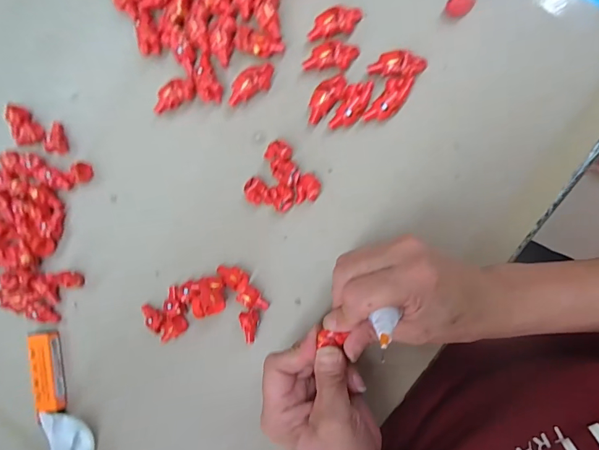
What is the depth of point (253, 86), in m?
0.302
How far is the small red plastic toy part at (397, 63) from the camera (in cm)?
29.7
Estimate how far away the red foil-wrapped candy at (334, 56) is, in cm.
29.8
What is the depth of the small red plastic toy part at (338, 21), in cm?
29.8
